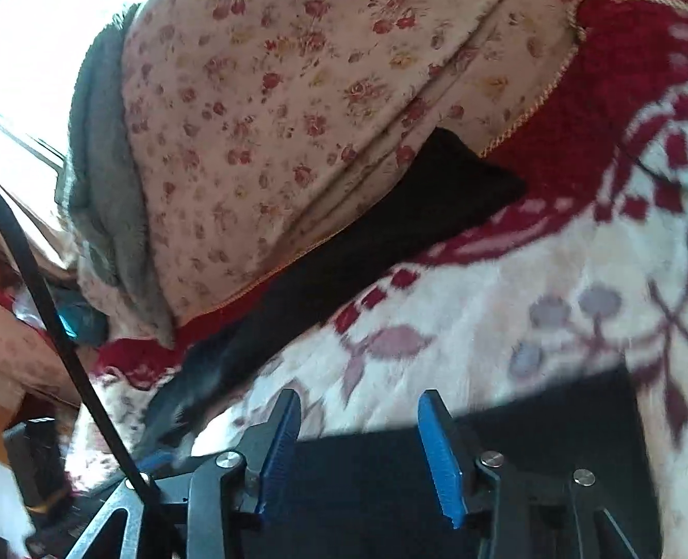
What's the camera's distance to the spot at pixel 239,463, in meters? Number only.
0.070
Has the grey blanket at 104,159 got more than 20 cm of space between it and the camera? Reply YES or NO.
YES
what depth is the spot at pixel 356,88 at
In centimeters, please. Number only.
29.6
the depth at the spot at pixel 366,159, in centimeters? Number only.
32.0
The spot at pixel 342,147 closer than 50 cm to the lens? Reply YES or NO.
YES
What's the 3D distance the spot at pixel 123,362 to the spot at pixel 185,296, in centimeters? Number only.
34.3
